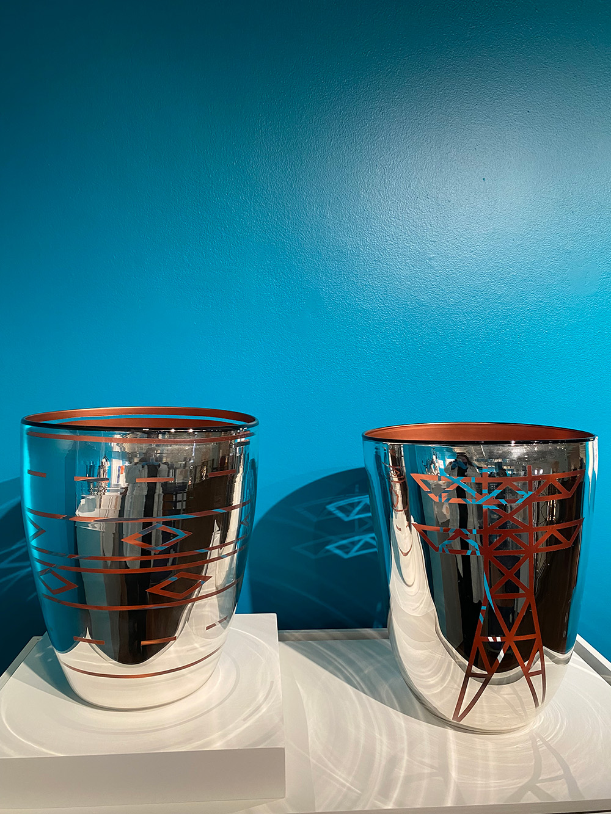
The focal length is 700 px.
Quick check: width of the glass vessel at pixel x=483, y=560?
189 mm.

what depth is the glass vessel at pixel x=483, y=560 at
643 mm.

Next: overall length of the glass vessel at pixel x=483, y=560.
290 mm.

